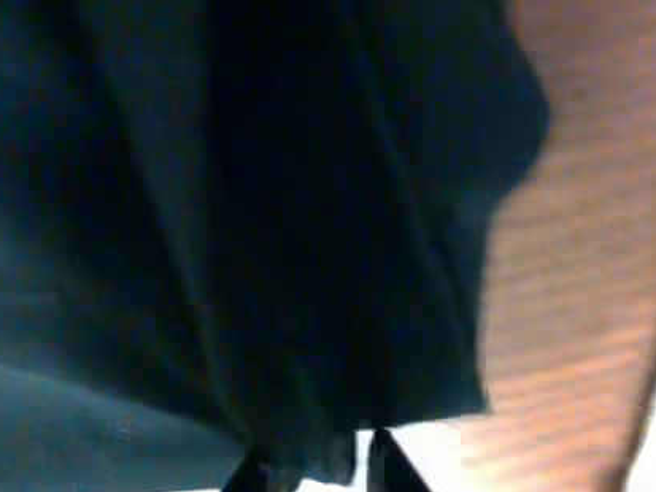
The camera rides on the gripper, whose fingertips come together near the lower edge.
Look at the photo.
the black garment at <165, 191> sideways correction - 1.0 inches to the left
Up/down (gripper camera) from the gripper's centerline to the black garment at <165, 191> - up
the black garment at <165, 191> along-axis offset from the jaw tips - 0.2 inches
